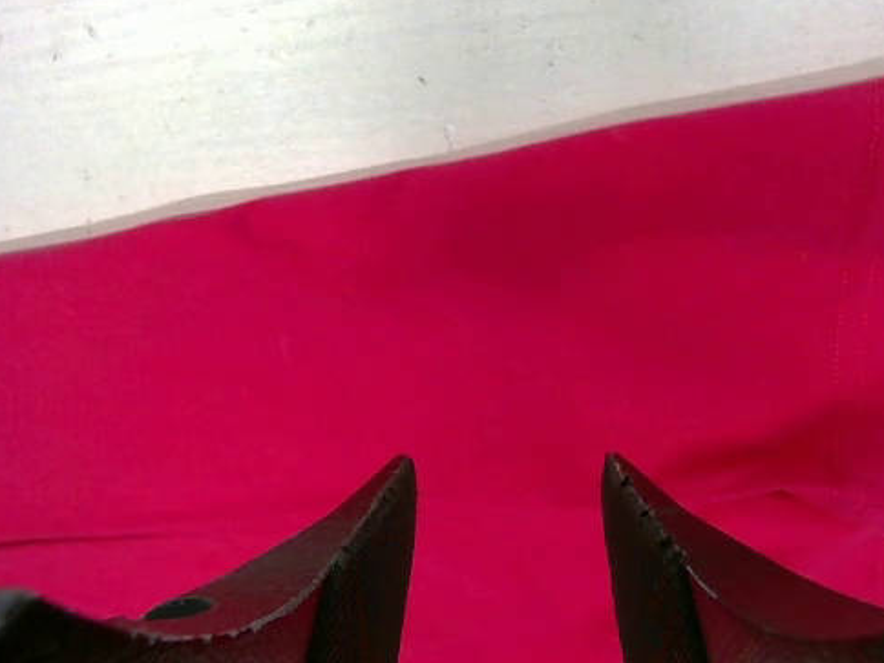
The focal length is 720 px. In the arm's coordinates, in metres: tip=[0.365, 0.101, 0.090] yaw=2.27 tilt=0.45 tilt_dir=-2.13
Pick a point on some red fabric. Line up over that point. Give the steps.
Red fabric: pixel (715, 296)
Where the gripper would land: (550, 314)
Error right in the image ≈ 0.048 m
Error up in the image ≈ 0.008 m
Image right, in the arm's axes = (cos(yaw), sin(yaw)) = (cos(2.27), sin(2.27)) = (-0.644, 0.765)
Image up, in the arm's axes = (-sin(yaw), cos(yaw)) = (-0.765, -0.644)
Move = error right · image right + error up · image up = 0.048 · (-0.644, 0.765) + 0.008 · (-0.765, -0.644) = (-0.037, 0.032) m
Goal = tip + move = (0.365, 0.101) + (-0.037, 0.032) = (0.328, 0.133) m
Distance to move = √((-0.037)² + 0.032²) = 0.049 m
Already lined up (within 0.02 m)? 0.049 ≥ 0.02, so no
